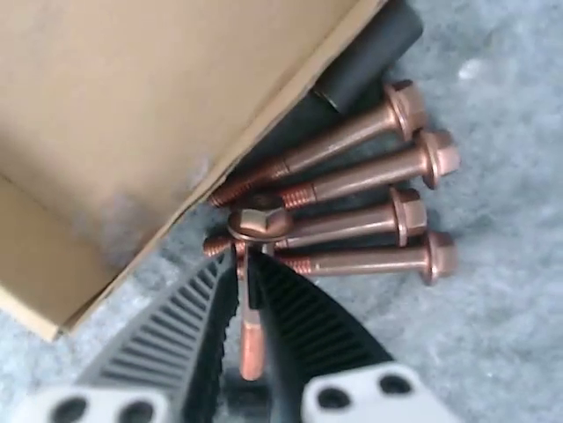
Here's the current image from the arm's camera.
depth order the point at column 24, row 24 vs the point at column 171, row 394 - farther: the point at column 24, row 24
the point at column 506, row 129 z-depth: 5.2 inches
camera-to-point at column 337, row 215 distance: 5.6 inches
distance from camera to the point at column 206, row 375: 3.5 inches
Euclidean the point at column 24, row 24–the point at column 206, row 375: 5.5 inches
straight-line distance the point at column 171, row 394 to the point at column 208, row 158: 3.4 inches
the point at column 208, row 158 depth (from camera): 5.6 inches
